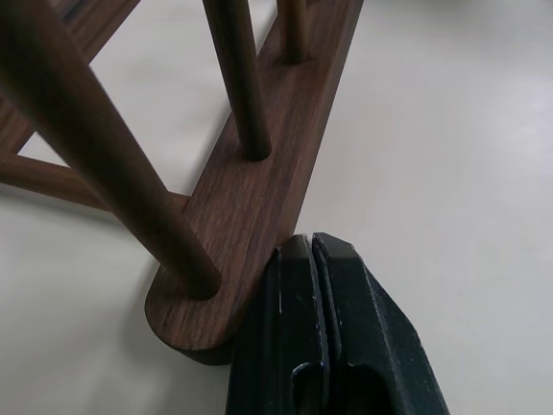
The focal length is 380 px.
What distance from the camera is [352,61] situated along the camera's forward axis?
0.148 metres

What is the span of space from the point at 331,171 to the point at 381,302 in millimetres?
60

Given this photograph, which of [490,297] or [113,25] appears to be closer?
[490,297]

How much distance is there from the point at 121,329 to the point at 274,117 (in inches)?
2.83

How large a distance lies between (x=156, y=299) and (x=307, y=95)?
0.243 feet

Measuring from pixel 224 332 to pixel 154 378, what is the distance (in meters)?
0.029

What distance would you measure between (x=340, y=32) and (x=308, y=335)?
11.0 cm

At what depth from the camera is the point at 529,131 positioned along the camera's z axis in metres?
0.124

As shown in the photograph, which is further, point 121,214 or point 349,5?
point 349,5

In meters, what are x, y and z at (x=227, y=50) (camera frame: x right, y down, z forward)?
(-0.011, -0.034, 0.082)

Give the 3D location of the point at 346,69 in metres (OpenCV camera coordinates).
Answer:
(0.026, -0.053, 0.146)

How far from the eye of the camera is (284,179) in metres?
0.101

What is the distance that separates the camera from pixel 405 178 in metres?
0.116

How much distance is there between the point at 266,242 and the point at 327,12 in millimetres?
96

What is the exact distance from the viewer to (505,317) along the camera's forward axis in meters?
0.094

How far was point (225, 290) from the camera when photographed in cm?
8.5

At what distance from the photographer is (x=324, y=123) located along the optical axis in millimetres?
126

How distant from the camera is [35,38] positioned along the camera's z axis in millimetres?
41

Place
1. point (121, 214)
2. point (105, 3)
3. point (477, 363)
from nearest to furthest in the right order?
1. point (121, 214)
2. point (477, 363)
3. point (105, 3)

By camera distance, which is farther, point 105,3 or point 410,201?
point 105,3

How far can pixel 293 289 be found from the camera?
0.069 metres

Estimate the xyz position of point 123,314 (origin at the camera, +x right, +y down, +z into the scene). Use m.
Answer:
(-0.040, 0.028, 0.098)

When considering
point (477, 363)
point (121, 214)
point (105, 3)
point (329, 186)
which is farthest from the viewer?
point (105, 3)
